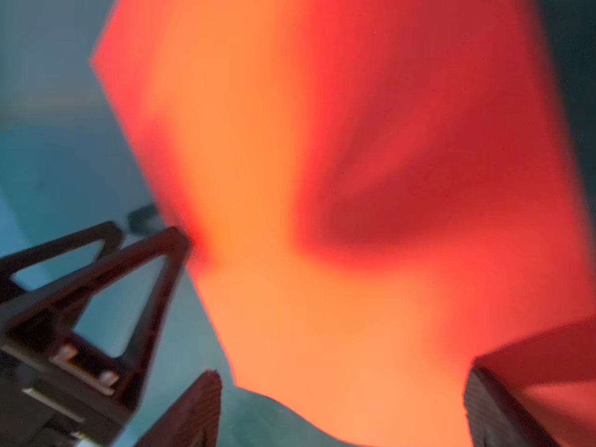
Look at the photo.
depth reading for pixel [459, 410] (centimetres) = 9.5
pixel [62, 86] distance from lens (centimetres) = 21.9
nearest pick (pixel [139, 180], pixel [260, 300]) = pixel [260, 300]
pixel [18, 397] or pixel [452, 311] farther away = pixel [18, 397]
pixel [405, 273] distance from lens (centimetres) = 8.9
